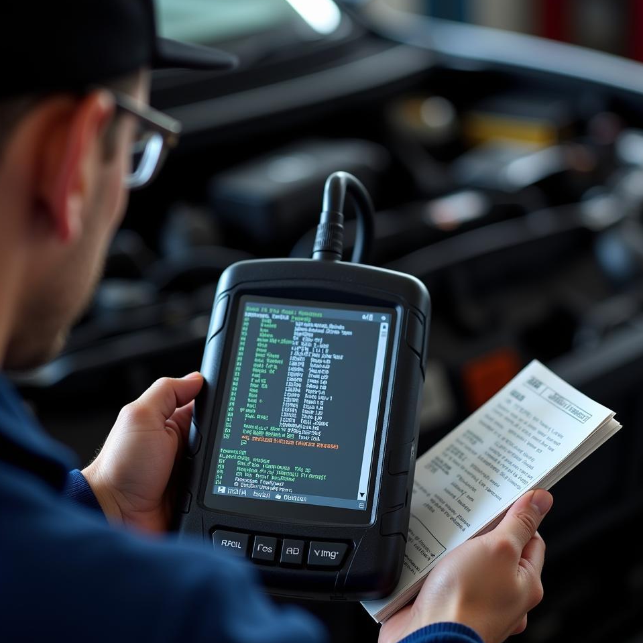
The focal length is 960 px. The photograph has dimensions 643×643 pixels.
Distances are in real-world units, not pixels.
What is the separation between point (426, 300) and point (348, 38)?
4.55 ft

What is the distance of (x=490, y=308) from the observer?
1471 millimetres

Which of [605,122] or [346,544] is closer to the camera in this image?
[346,544]

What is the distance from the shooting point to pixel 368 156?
1813 mm

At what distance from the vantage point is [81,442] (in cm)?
118

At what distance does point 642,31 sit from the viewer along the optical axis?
13.1ft

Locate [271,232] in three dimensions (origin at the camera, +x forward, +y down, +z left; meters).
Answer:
(1.62, -0.15, 0.08)

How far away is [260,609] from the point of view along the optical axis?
1.79 ft

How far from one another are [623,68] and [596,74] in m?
0.07

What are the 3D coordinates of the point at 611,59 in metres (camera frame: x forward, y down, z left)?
(2.10, -0.57, -0.63)

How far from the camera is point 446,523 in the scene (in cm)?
82

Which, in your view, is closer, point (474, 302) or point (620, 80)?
point (474, 302)

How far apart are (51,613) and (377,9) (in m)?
2.03

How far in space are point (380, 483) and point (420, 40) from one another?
158 centimetres

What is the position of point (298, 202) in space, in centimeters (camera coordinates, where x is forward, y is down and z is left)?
(164, -20, 4)

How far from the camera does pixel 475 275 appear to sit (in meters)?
1.48

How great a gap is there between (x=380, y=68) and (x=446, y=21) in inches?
85.5

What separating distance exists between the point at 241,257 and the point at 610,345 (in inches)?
22.1

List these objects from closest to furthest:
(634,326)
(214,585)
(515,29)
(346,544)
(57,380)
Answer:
1. (214,585)
2. (346,544)
3. (57,380)
4. (634,326)
5. (515,29)

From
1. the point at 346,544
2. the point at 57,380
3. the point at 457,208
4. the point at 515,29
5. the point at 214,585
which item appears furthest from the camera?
the point at 515,29

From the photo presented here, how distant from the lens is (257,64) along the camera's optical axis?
1.94 metres

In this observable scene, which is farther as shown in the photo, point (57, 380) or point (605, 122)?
point (605, 122)

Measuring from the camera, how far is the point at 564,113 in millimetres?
1966
